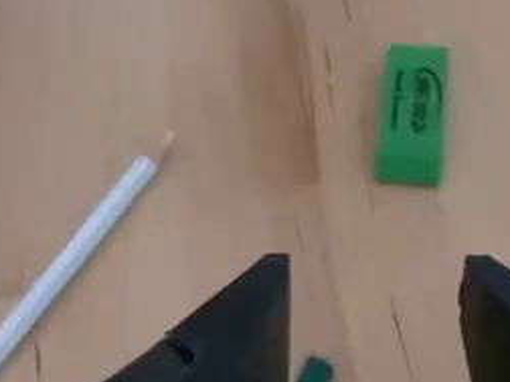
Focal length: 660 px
For someone facing the lens head-on, which arm, left or right, could reach the green eraser without crossing their body? left
Suppose you stand behind the camera facing the same way. Which shoulder, right or left, is the green eraser closer to? right
